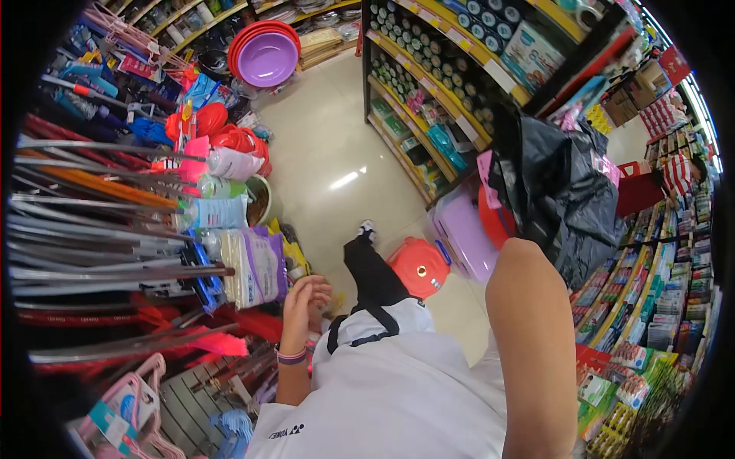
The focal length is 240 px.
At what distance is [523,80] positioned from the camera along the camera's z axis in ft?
1.225

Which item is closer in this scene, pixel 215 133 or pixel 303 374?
pixel 303 374

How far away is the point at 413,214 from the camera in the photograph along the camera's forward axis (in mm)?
1621

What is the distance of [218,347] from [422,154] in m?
1.388

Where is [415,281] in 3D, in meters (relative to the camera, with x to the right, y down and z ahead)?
(0.241, 0.251, 1.172)

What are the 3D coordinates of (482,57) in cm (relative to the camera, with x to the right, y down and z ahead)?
(29.1, -45.0, 42.3)

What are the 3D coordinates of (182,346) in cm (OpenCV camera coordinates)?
(-62.8, 38.5, 53.2)

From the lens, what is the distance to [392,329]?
0.496 meters

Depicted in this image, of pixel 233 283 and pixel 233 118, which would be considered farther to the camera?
pixel 233 118

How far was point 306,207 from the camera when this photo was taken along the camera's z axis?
155.9 cm

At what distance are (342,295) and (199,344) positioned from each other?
983mm

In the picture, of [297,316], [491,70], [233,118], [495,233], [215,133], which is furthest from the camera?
[233,118]

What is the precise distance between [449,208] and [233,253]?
930 millimetres

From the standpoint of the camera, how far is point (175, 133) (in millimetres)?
760

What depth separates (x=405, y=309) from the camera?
57.5cm

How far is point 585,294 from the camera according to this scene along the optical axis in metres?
1.289

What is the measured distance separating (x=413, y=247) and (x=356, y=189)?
2.232 feet

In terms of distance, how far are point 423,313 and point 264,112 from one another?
2.064 m

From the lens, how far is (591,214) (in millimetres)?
421

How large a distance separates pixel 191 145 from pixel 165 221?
388 millimetres

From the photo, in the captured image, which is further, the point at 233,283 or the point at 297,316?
the point at 233,283

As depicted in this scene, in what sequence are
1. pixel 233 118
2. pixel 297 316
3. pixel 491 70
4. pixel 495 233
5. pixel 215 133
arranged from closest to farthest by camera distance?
pixel 297 316
pixel 491 70
pixel 495 233
pixel 215 133
pixel 233 118

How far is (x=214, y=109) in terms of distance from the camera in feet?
3.406
